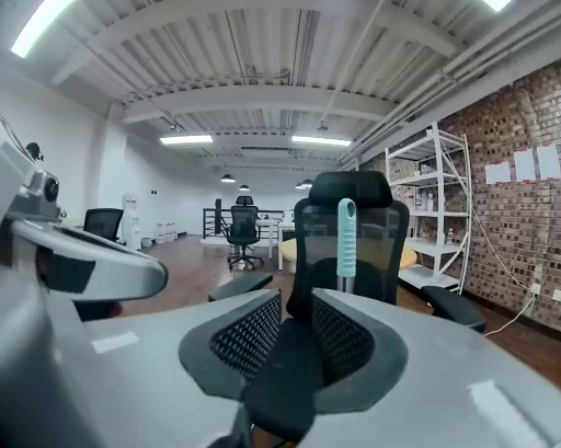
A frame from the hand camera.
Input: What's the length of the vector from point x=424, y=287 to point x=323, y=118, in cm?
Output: ~290.5 cm
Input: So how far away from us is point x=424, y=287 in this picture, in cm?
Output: ~37.0 cm
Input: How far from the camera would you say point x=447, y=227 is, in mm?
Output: ~1580 mm
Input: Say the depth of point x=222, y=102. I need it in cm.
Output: ~218.2 cm
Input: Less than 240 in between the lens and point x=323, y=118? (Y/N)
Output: Y
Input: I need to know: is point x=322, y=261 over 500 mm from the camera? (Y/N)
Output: Y
